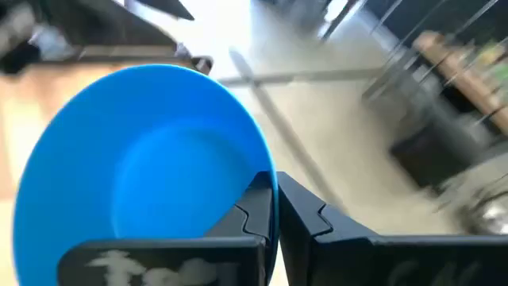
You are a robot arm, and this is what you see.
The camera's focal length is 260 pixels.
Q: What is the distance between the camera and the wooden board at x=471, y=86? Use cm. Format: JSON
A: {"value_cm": 233.3}
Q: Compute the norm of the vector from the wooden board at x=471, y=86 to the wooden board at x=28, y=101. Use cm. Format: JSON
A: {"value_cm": 307.5}
